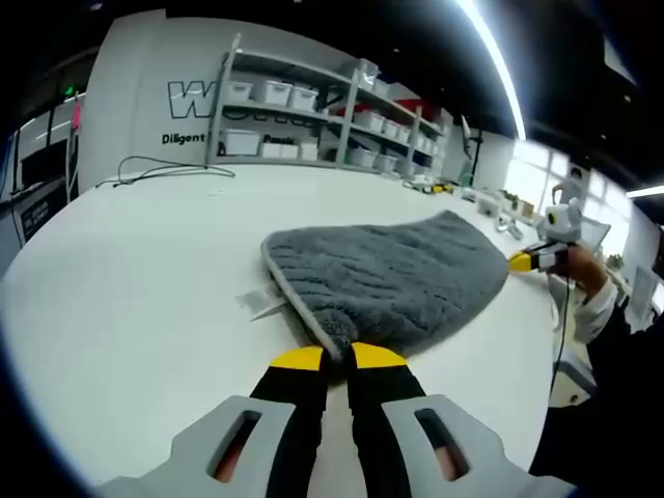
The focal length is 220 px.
> The small white tag near (259, 303) is less than 400 millimeters from camera, true? Yes or no?
yes
> Along the viewing direction, how far away is point (514, 151) in millimetres?
About 3871 millimeters.
> Find the depth of point (200, 268). Measure in millimetres.
Looks like 180 millimeters.
